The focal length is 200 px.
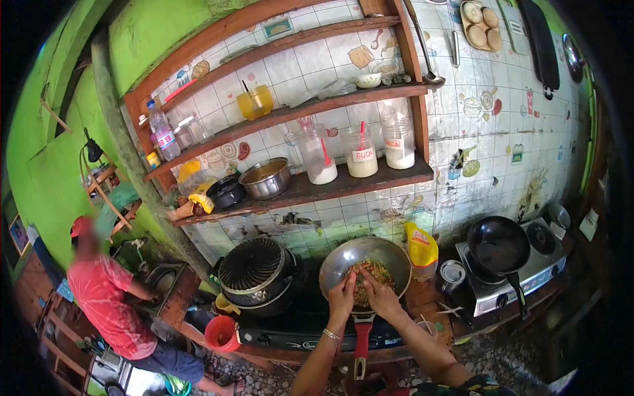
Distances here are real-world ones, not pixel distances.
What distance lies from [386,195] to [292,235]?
45.1 centimetres

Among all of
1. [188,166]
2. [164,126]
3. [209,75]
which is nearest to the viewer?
[209,75]

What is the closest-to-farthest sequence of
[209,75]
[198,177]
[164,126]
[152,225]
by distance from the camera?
[209,75] < [164,126] < [198,177] < [152,225]

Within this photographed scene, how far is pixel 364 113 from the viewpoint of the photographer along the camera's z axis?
0.576m

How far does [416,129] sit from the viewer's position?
54.4 cm

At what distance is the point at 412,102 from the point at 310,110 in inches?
13.02

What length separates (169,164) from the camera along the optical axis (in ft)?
1.948

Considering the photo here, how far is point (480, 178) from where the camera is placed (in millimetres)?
631

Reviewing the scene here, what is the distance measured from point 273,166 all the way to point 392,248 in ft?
1.707

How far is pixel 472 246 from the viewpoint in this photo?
64.4 centimetres

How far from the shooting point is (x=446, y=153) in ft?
1.974

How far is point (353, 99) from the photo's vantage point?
40.9cm

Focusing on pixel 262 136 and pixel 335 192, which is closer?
pixel 335 192

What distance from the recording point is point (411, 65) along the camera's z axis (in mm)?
407

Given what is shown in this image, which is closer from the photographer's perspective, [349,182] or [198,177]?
[349,182]

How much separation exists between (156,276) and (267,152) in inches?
51.21

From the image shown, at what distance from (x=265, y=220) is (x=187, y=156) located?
44.5 cm

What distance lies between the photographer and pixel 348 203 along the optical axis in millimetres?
775

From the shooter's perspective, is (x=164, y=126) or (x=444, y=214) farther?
(x=444, y=214)

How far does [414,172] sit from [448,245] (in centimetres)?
60.6

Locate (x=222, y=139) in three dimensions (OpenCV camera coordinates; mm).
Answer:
(-255, -185, 522)

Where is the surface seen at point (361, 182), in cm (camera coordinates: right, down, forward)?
(14.0, -6.1, 56.1)

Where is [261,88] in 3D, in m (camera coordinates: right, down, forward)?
(-0.145, -0.335, 0.507)
